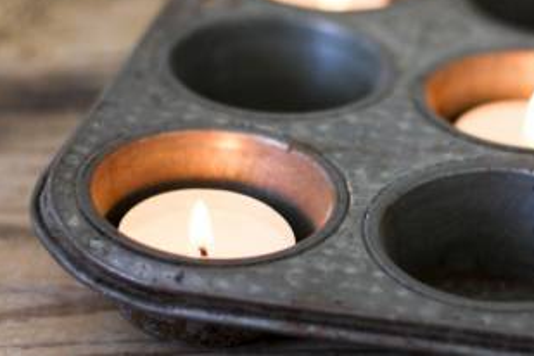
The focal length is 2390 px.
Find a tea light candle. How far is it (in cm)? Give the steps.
Position in the image: (208, 225)
Opposite edges: (123, 218), (292, 232)
Size in pixels = √((292 − 123)² + (232 − 218)²) = 170 px
True size ≈ 3.8 cm
Depth = focal length × true size ÷ size in pixels = 2390 × 3.8 ÷ 170 = 53.4 cm
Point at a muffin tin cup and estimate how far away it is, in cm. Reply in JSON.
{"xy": [500, 237], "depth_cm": 54.6}
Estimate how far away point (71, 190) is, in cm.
50.8
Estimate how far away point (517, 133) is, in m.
0.58
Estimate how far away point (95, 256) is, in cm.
49.1
